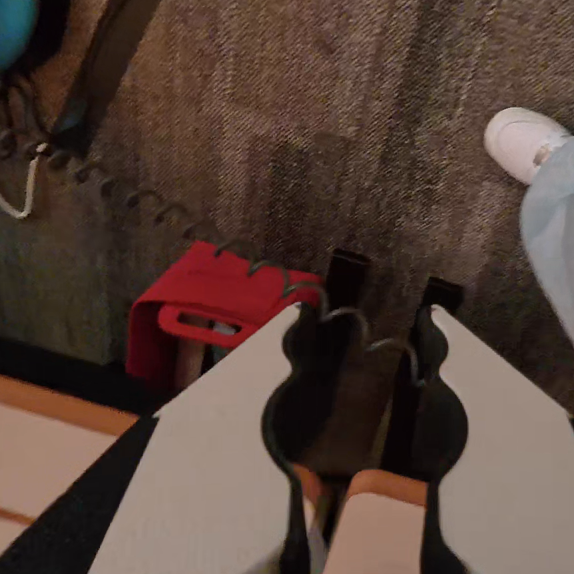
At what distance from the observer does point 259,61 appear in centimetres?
103.4

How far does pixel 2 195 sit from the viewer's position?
52.59 inches

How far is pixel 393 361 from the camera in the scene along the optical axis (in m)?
1.22

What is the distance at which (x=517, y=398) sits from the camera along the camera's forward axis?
93 mm

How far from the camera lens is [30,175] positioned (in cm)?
127.5

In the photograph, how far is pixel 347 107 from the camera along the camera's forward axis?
101.6 centimetres

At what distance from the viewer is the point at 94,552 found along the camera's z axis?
0.235 feet

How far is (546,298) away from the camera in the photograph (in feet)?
3.40

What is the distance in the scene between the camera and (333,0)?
0.95 metres

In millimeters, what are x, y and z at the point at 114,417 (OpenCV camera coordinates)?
(-151, 125, 503)
